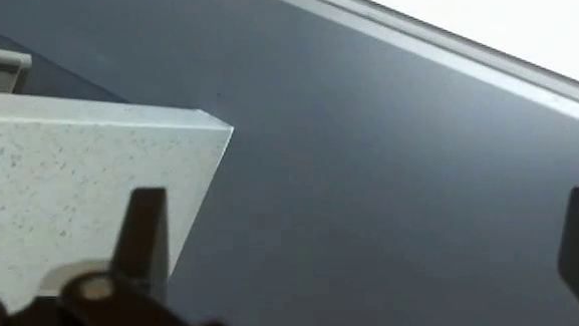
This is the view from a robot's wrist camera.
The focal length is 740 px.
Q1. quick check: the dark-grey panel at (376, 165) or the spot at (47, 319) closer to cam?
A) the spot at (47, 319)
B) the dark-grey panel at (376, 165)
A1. A)

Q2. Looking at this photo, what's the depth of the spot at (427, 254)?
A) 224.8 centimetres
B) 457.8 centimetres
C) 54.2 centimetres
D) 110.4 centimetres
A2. C)

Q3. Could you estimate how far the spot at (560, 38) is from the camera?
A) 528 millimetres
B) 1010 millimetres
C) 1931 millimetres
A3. A)

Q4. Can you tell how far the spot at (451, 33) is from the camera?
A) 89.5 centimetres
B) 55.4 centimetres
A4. B)

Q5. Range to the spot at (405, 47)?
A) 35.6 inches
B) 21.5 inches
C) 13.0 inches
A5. B)

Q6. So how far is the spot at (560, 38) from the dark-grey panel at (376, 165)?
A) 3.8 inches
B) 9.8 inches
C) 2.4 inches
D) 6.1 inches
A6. D)

